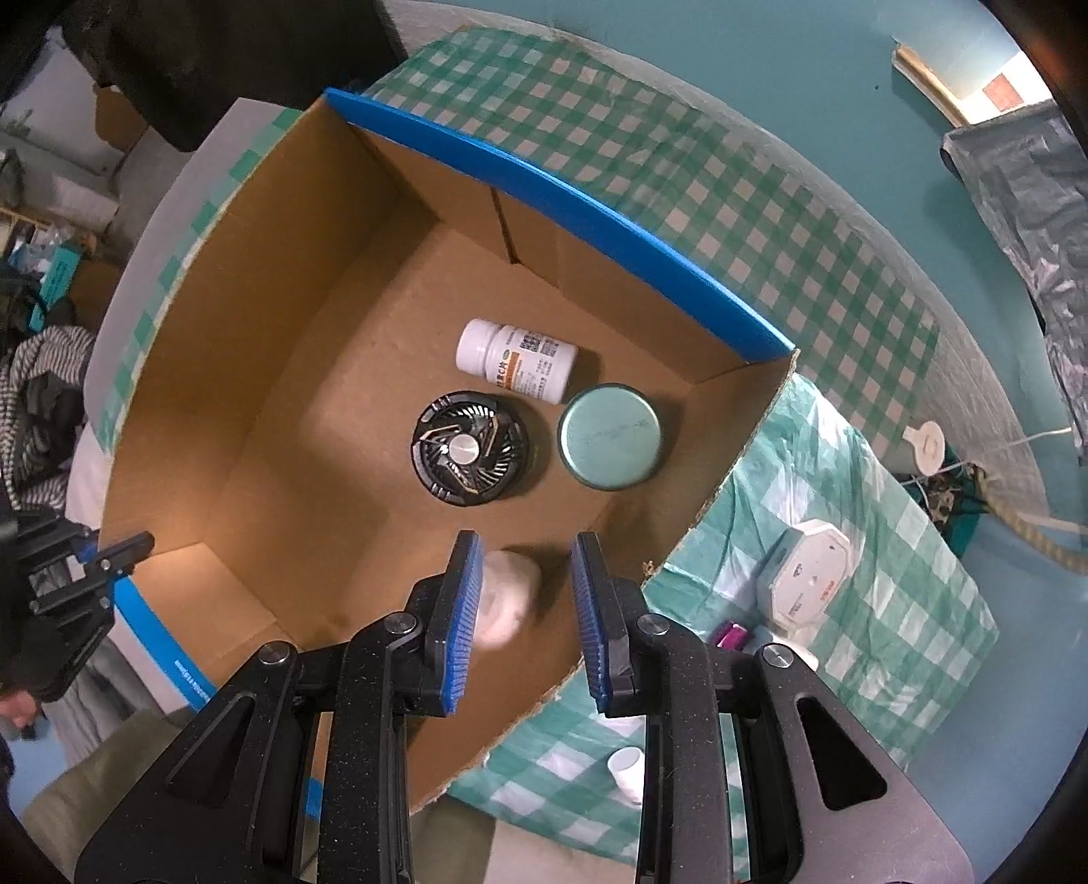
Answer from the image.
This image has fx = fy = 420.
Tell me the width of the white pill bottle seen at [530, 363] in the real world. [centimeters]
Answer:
The white pill bottle seen at [530, 363]: about 3.1 centimeters.
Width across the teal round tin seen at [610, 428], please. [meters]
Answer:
About 0.042 meters, judging by the image.
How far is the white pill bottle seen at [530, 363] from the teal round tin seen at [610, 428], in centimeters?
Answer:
It's about 5.6 centimeters.
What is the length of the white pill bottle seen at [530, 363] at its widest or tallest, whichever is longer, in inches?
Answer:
I'd put the white pill bottle seen at [530, 363] at 2.2 inches.
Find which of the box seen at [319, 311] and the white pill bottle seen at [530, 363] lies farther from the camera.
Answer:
The box is the farther one.
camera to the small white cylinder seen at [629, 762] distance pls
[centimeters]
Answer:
21.1 centimeters from the camera.
